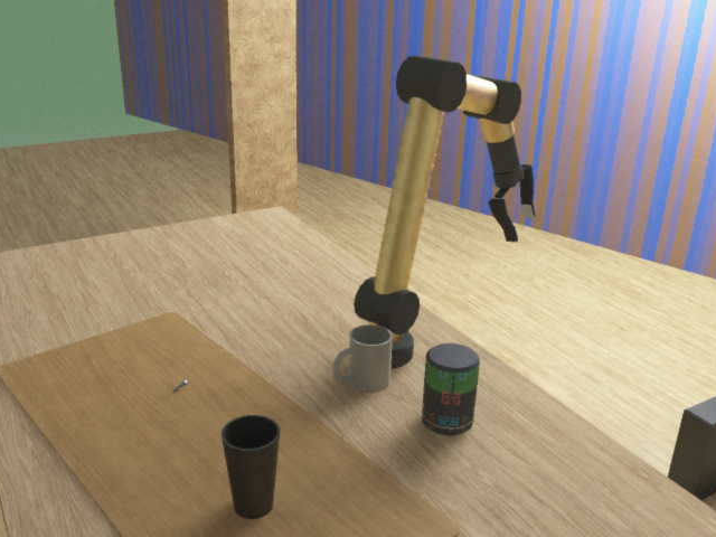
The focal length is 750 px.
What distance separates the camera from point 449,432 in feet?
3.396

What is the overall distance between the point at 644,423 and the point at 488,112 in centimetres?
142.8

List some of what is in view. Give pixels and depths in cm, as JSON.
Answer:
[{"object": "cup", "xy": [252, 463], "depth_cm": 83.8}, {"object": "mug", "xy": [367, 359], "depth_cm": 111.0}, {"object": "can", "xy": [450, 388], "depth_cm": 100.6}]

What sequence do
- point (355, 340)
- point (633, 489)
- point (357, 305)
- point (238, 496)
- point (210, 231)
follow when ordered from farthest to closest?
1. point (210, 231)
2. point (357, 305)
3. point (355, 340)
4. point (633, 489)
5. point (238, 496)

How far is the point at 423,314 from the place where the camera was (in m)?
1.369

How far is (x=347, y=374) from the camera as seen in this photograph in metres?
1.179

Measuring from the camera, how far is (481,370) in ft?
3.933

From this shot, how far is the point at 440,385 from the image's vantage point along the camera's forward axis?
1009 millimetres

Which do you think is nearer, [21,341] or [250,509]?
[250,509]

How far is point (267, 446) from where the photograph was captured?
32.93 inches

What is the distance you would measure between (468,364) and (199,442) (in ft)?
1.236

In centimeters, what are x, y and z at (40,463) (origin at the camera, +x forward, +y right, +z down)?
(96.6, -40.8, 25.1)

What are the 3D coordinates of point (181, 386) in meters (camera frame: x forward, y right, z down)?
(1.124, -0.264, 0.177)

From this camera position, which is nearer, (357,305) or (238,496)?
(238,496)

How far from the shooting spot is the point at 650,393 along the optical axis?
2.450m

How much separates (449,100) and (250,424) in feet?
1.775

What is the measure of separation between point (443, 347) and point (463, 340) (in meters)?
0.249

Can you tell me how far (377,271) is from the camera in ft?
3.851
